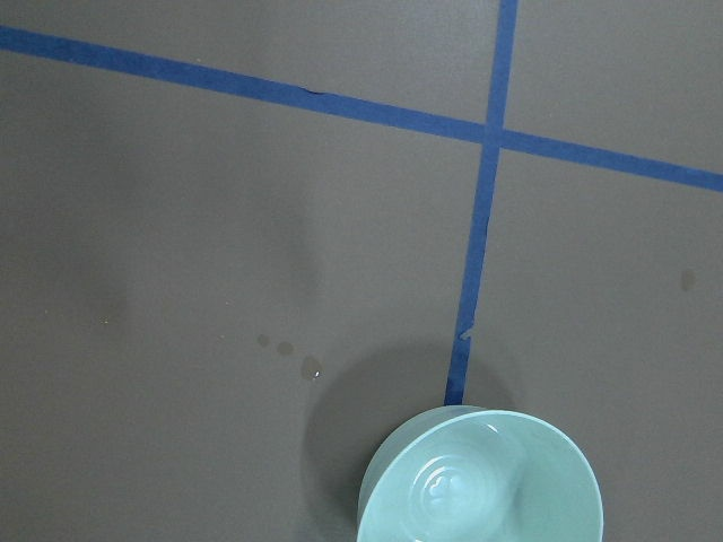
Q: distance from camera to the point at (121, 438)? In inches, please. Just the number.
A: 9.7
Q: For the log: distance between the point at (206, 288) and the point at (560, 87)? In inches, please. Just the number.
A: 8.3
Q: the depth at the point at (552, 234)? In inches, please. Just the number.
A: 11.1
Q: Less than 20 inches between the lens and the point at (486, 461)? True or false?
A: True
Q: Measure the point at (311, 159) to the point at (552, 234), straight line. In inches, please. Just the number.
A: 5.3
